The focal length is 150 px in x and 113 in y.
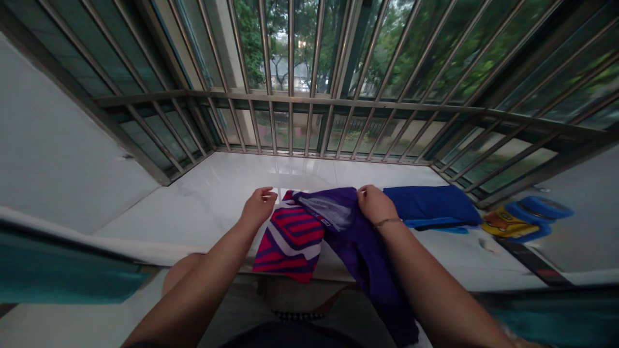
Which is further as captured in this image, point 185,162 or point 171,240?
point 185,162

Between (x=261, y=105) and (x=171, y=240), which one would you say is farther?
(x=261, y=105)

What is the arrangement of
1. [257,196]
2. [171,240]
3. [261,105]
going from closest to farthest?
[257,196] → [171,240] → [261,105]

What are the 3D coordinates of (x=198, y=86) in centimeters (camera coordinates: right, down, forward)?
(-48.6, -50.1, 68.1)

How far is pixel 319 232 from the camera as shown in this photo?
40.1 centimetres

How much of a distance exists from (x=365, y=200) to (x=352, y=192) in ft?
0.211

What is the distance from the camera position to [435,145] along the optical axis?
3.113 ft

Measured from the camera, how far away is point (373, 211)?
37.1 cm

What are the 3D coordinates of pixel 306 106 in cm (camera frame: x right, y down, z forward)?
(0.5, -42.1, 75.7)

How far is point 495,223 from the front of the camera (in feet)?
1.777

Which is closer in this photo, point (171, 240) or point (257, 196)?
point (257, 196)

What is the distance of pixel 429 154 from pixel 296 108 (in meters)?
0.948

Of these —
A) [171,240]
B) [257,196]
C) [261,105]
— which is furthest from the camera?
[261,105]

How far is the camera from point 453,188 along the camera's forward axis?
534 millimetres

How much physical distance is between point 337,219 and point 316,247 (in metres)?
0.109

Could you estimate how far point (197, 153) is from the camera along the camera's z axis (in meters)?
0.872

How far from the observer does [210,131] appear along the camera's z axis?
0.911 meters

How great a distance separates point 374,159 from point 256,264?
0.927 meters

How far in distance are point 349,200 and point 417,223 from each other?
313 mm

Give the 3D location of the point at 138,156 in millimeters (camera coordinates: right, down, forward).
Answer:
(-644, -65, 580)

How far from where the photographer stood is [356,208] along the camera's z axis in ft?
1.414

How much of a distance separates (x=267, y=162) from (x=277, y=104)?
19.50 inches

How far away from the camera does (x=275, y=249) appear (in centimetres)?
37.5
